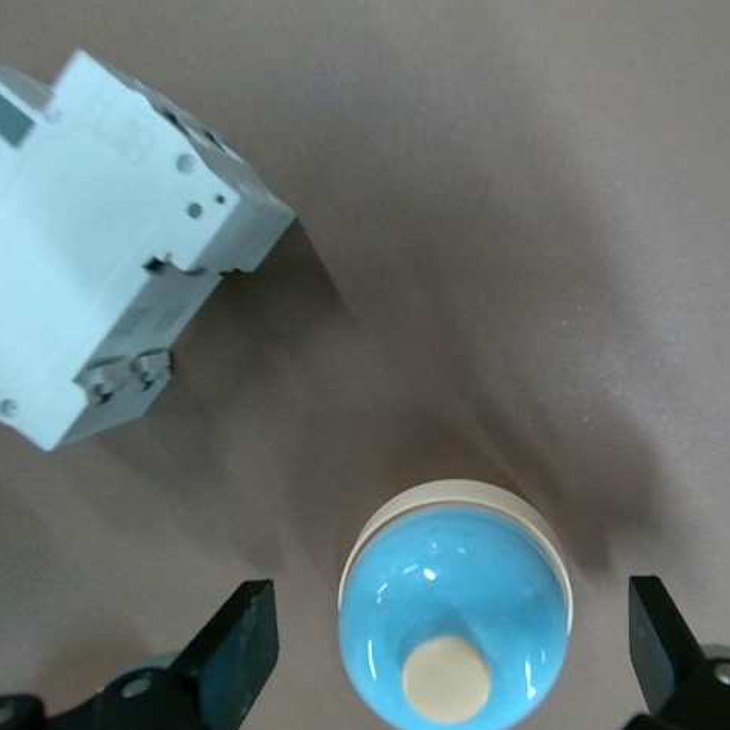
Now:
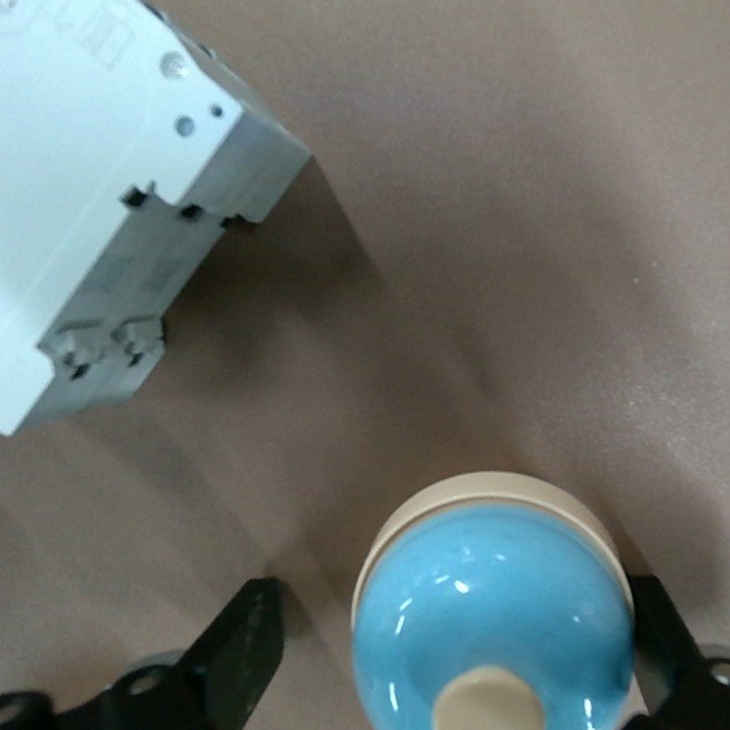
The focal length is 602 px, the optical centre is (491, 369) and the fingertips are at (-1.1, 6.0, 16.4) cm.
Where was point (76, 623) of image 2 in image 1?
[92, 607]
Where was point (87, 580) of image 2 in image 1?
[102, 570]
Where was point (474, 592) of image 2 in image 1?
[438, 578]
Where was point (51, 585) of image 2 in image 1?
[71, 574]
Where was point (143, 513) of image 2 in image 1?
[151, 513]
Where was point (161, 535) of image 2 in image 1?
[167, 531]
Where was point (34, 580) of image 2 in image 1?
[57, 570]
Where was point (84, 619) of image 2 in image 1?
[99, 603]
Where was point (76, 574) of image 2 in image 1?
[93, 565]
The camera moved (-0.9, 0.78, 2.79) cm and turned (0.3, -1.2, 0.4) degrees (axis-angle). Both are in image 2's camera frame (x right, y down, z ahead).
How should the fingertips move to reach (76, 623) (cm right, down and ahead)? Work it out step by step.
Same point in image 1: (92, 607)
Lens distortion: small
With the camera's turn undone = (92, 607) rotated by (-0.3, 1.2, -0.4) degrees = (111, 610)
Shift in x = 111 - 76 = 35 px
Pixels from centre = 111 - 491 = -380 px
Depth = (focal length * move right - pixels from centre * move ahead) / shift = (602 * (-0.9) - (-380) * 2.79) / 35 = (-541.8 - (-1060.2)) / 35 = 518.4 / 35 = 14.8 cm
Right of the camera = (x - centre x) * depth / focal length = (76 - 491) * 14.8 / 602 = -10.2 cm
Down from the camera = (y - centre y) * depth / focal length = (623 - 369) * 14.8 / 602 = 6.2 cm
From the fingertips = (right, down, depth) - fingertips = (-10.2, 6.2, 14.8) - (-1.1, 6.0, 16.4) = (-9.1, 0.2, -1.6) cm
Between the fingers? no
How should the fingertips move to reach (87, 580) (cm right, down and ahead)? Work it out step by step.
Same point in image 1: (102, 570)
Lens distortion: small
With the camera's turn undone = (102, 570) rotated by (-0.3, 1.2, -0.4) degrees = (120, 573)
Shift in x = 120 - 87 = 33 px
Pixels from centre = 120 - 491 = -371 px
Depth = (focal length * move right - pixels from centre * move ahead) / shift = (602 * (-0.9) - (-371) * 2.79) / 33 = (-541.8 - (-1035.09)) / 33 = 493.29 / 33 = 14.9 cm
Right of the camera ~ -10.2 cm
Down from the camera ~ 5.3 cm
From the fingertips = (right, down, depth) - fingertips = (-10.2, 5.3, 14.9) - (-1.1, 6.0, 16.4) = (-9.1, -0.7, -1.5) cm
Between the fingers? no
